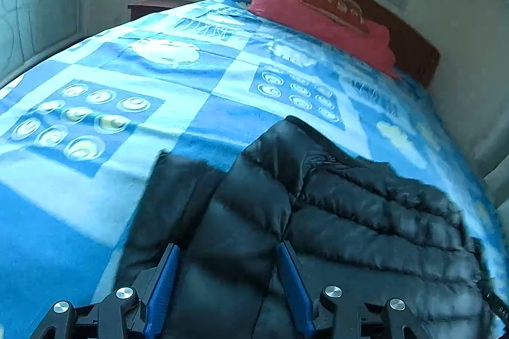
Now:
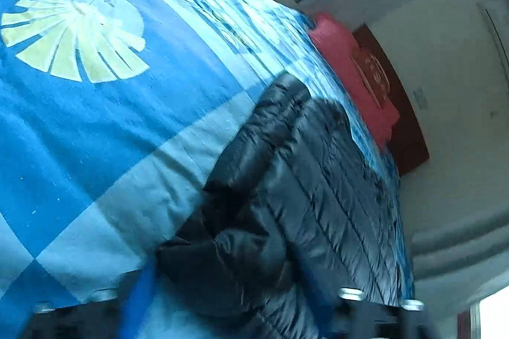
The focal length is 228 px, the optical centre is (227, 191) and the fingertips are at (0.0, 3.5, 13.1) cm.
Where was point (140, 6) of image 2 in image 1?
out of view
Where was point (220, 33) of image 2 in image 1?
[70, 154]
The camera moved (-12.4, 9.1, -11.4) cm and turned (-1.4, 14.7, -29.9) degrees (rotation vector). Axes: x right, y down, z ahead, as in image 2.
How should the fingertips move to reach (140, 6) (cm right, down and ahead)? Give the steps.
In image 1: out of view, so can't triangulate
Depth by eye: about 15.3 cm
Right of the camera: about -8.4 cm
Down from the camera: about -17.9 cm
Offset = (right, down, depth) - fingertips = (-8.4, -17.9, 15.3) - (0.0, 3.5, 13.1) = (-8.4, -21.4, 2.2) cm
Between the fingers? no
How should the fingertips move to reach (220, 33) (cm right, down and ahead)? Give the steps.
In image 1: (70, 154)
Lens distortion: too large to triangulate
Depth by eye: about 23.7 cm
Right of the camera: about -0.9 cm
Down from the camera: about -20.0 cm
Offset = (right, down, depth) - fingertips = (-0.9, -20.0, 23.7) - (0.0, 3.5, 13.1) = (-0.9, -23.5, 10.6) cm
Between the fingers? no
